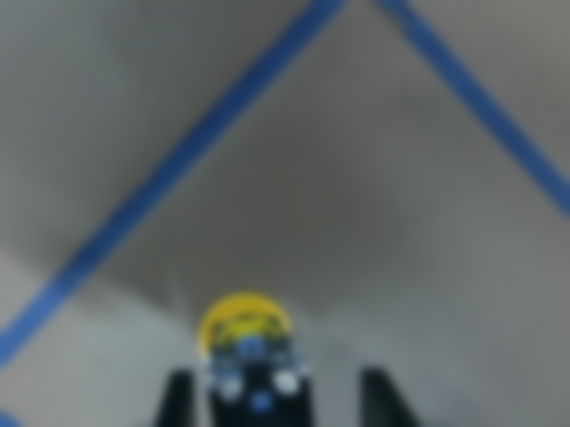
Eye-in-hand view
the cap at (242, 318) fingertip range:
4 cm
